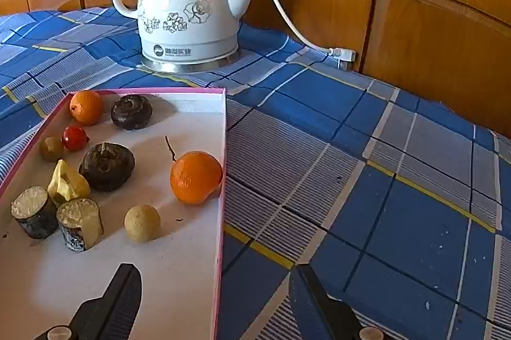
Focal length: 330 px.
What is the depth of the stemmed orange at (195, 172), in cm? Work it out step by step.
Real span ≈ 4.2 cm
Edge pixels: (194, 150), (198, 205)
Span in pixels = √((198 − 194)² + (205 − 150)²) = 55 px
Depth = focal length × real span ÷ span in pixels = 330 × 4.2 ÷ 55 = 25.2 cm
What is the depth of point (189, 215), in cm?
25.7
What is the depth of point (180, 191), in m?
0.247
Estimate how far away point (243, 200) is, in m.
0.274
